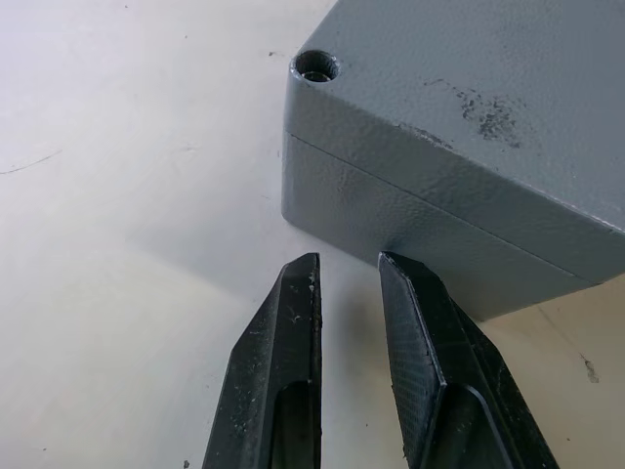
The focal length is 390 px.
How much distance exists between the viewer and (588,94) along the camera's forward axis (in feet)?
0.242

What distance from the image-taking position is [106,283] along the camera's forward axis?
103 mm

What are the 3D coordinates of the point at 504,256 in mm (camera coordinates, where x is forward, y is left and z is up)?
(78, -39, -5)

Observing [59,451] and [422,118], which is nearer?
[422,118]

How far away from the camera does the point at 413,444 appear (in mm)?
68

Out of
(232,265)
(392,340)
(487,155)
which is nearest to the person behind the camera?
(487,155)

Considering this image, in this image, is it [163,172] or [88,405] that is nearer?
[88,405]

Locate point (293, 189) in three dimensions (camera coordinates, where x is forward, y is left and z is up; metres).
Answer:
(0.091, 0.005, 0.011)

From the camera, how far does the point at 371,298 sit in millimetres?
110

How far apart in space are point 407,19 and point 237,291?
77mm

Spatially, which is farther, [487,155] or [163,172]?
[163,172]

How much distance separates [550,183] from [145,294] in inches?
3.81

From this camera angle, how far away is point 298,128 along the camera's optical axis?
0.072 meters

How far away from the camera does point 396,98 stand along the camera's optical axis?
65mm

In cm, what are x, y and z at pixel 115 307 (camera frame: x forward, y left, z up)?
(10.1, 5.3, -1.9)

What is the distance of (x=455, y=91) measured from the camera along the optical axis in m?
0.069

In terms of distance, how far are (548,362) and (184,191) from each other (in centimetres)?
11.7

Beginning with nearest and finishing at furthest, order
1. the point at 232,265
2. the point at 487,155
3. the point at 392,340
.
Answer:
the point at 487,155, the point at 392,340, the point at 232,265

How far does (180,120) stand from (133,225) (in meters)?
0.039

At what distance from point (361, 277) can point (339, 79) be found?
0.062 metres

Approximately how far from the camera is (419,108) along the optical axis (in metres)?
0.065

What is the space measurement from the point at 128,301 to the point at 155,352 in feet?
0.052

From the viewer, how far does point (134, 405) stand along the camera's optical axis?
0.303 feet
